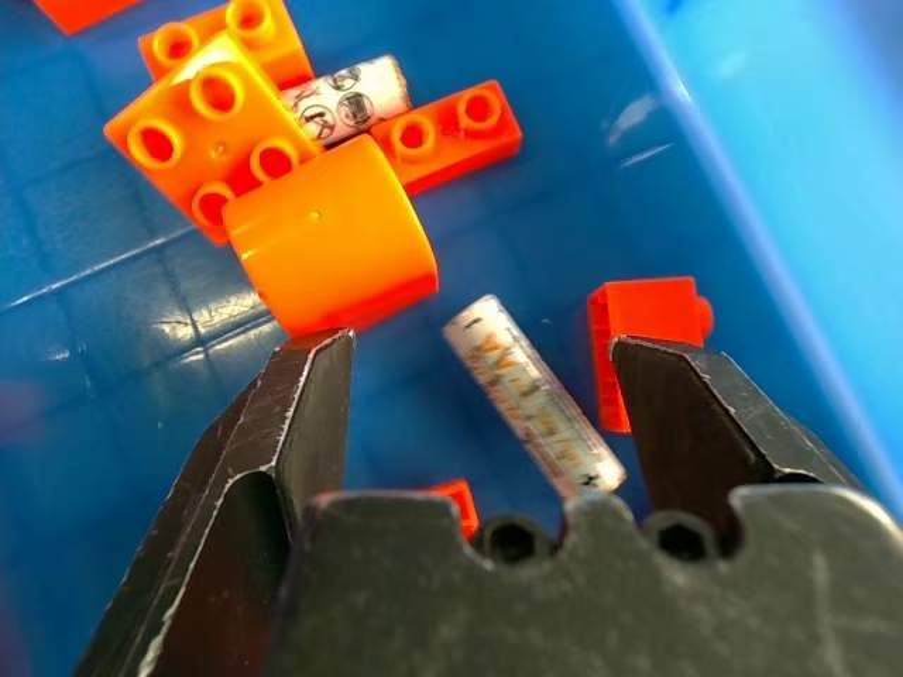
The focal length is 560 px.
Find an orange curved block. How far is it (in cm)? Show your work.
Position in the image: (333, 240)
Opposite edges: (252, 285), (411, 206)
Apparent size = sqrt((411 - 252)**2 + (285 - 206)**2) = 178 px
Physical size ~ 3.1 cm
Distance = focal length * physical size / apparent size = 560 * 3.1 / 178 = 9.8 cm
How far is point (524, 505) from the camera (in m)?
0.12
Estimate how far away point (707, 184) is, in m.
0.12
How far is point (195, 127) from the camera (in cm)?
10.7
